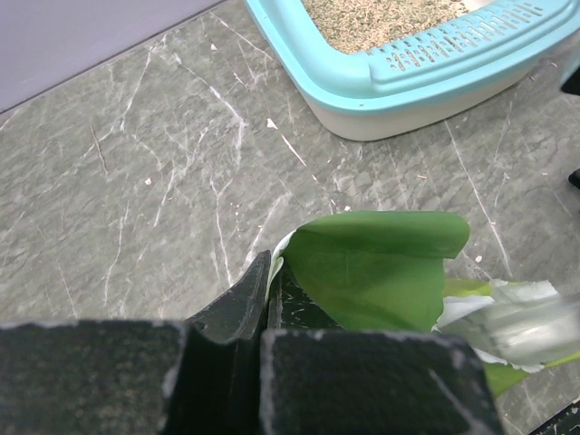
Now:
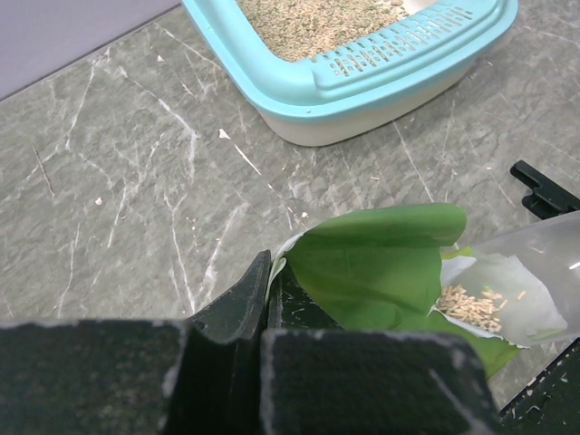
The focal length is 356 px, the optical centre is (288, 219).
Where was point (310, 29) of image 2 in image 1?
[364, 23]
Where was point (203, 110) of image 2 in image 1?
[252, 99]
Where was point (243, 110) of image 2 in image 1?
[292, 101]
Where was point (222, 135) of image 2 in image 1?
[270, 124]
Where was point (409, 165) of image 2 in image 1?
[458, 165]
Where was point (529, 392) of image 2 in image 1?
[574, 410]
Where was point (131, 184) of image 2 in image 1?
[180, 167]
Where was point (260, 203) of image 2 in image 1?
[304, 194]
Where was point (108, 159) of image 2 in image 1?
[159, 142]
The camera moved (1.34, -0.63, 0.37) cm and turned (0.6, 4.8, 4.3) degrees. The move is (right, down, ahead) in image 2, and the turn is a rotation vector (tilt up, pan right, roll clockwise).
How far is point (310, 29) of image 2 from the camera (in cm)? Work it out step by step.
In image 1: (364, 23)
Lens distortion: small
Without the rotation = (364, 23) rotated by (-0.6, -4.8, -4.3) degrees = (319, 26)
Disparity in x = 319 - 310 = 9 px, too small to triangulate
Estimated depth ~ 51.2 cm
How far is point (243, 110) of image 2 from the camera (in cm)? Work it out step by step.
In image 1: (292, 101)
Lens distortion: small
Without the rotation = (292, 101) rotated by (-0.6, -4.8, -4.3) degrees = (253, 106)
Disparity in x = 253 - 243 = 10 px
Pixels from centre = 253 - 288 = -35 px
Depth = (focal length * move right - pixels from centre * move ahead) / disparity = (356 * 1.34 - (-35) * 0.37) / 10 = (477.04 - (-12.95)) / 10 = 489.99 / 10 = 49.0 cm
